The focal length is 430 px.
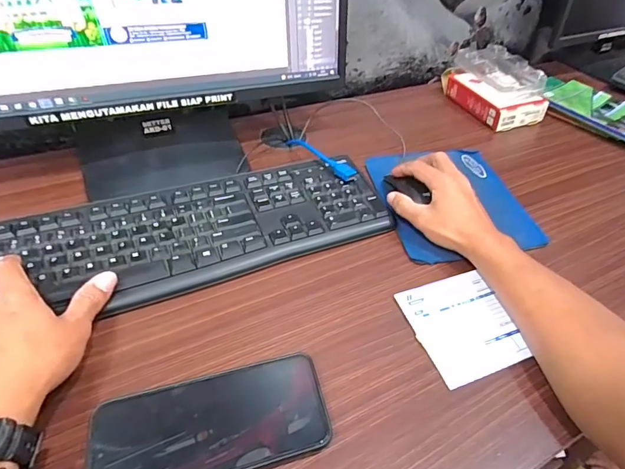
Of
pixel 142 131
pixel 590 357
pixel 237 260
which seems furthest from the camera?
pixel 142 131

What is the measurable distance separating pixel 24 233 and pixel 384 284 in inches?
14.17

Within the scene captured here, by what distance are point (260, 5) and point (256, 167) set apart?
0.623 feet

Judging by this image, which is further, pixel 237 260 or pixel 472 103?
pixel 472 103

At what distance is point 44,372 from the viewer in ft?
1.039

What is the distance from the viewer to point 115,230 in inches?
18.33

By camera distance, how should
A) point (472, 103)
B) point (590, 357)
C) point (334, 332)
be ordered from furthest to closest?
point (472, 103)
point (334, 332)
point (590, 357)

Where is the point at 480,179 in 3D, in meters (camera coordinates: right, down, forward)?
(0.235, -0.077, 0.571)

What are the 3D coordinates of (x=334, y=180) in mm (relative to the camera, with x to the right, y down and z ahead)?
(29, -67, 531)

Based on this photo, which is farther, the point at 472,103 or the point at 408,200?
the point at 472,103

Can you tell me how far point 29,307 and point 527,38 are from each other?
0.986 meters

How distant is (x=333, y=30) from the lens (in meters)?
0.555

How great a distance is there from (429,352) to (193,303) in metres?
0.223

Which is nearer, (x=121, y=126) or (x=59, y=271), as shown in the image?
(x=59, y=271)

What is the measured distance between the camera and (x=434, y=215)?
0.440 m

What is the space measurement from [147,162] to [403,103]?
484 mm

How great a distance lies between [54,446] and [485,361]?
0.338 m

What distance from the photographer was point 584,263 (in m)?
0.450

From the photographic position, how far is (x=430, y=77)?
2.729 feet

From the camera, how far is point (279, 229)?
1.533 feet

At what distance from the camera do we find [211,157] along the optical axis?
58.5 cm

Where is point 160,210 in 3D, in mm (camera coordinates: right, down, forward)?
(-161, -26, 490)

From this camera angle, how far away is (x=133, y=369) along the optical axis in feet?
1.207
